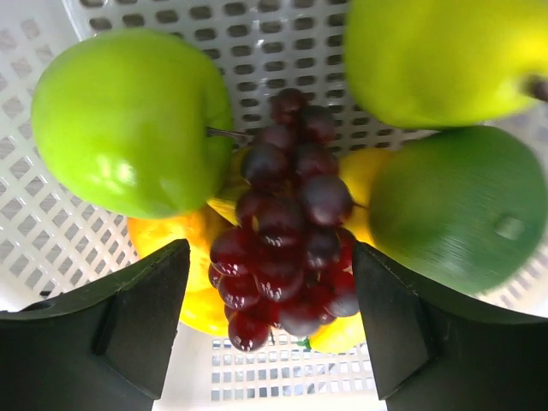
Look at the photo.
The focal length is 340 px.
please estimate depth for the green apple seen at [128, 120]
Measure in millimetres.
approximately 112 millimetres
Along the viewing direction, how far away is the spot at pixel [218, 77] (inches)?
approximately 5.5 inches
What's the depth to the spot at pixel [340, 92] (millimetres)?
approximately 186 millimetres
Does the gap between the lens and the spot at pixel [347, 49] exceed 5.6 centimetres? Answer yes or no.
yes
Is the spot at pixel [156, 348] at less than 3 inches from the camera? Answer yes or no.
no
